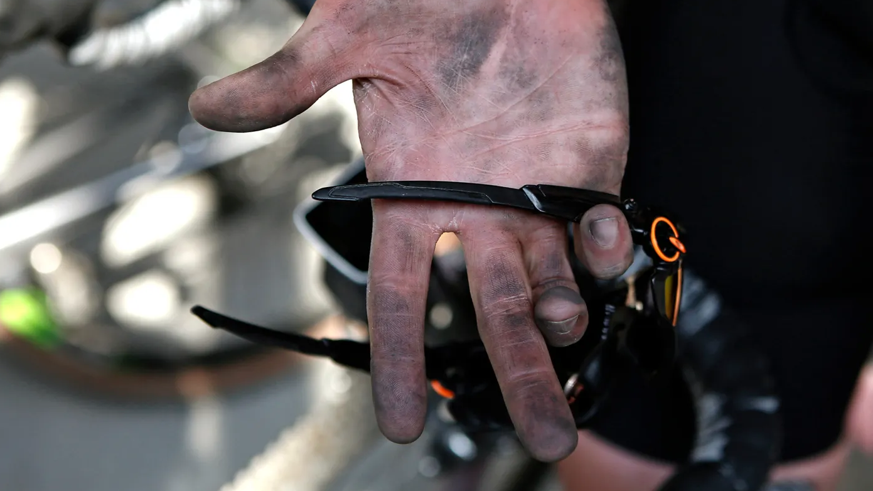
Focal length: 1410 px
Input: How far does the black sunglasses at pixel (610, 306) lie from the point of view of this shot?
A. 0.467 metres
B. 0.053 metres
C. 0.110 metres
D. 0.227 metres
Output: A.
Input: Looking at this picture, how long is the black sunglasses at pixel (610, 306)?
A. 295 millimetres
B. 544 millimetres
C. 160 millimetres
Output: C.
